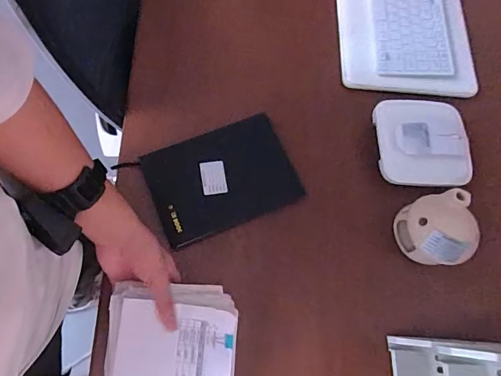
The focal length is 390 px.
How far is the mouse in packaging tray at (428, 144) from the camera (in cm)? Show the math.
Endpoints: (377, 145), (469, 145)
Physical span ≈ 14.0 cm
Apparent span = 469 - 377 = 92 px
Distance = focal length × physical span / apparent span = 390 × 14.0 / 92 = 59.3 cm
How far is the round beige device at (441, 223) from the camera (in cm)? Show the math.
Endpoints: (392, 227), (479, 228)
Physical span ≈ 12.0 cm
Apparent span = √((479 - 392)² + (228 - 227)²) = 87 px
Distance = focal length × physical span / apparent span = 390 × 12.0 / 87 = 53.8 cm
